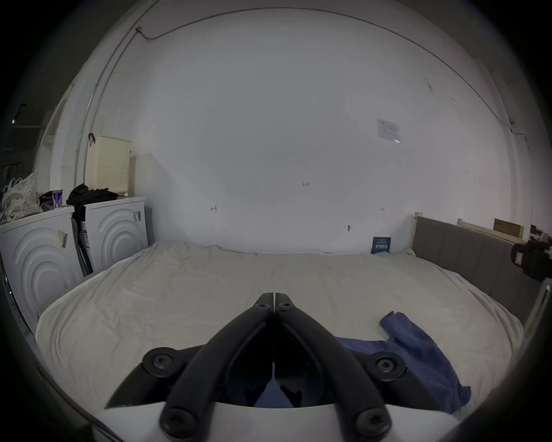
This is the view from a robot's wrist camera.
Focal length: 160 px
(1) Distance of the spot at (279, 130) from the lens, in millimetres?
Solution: That's 1020 mm.
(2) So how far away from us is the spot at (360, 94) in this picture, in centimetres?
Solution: 92.6 cm or so.
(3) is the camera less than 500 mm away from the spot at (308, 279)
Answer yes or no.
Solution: no
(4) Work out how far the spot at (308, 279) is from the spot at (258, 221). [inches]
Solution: The distance is about 22.1 in.
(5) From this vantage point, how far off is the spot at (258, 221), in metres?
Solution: It's 1.133 m away.
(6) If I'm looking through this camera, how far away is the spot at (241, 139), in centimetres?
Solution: The depth is 104.3 cm.
